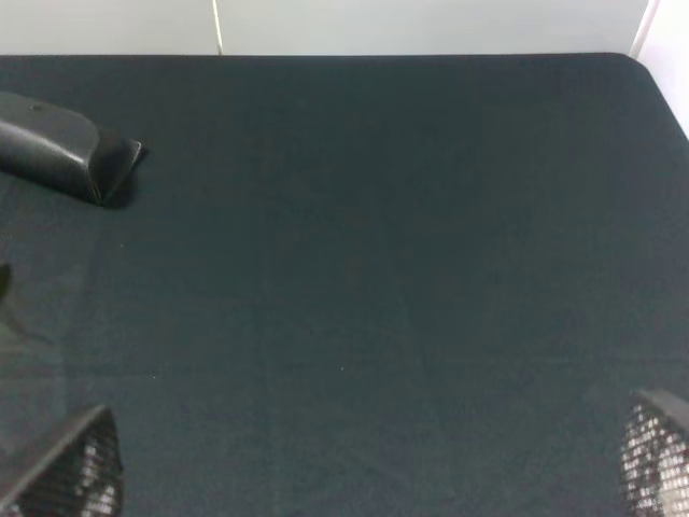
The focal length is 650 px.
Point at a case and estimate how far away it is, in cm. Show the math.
Location: (59, 145)
Opposite edges: (49, 187), (76, 112)
Span in the image = sqrt((76 - 49)^2 + (187 - 112)^2) = 80 px
Actual span: about 5.9 cm
Depth = focal length * actual span / span in the image = 650 * 5.9 / 80 = 47.9 cm
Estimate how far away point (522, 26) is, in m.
0.648
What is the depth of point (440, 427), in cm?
38.1
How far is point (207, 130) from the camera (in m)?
0.548
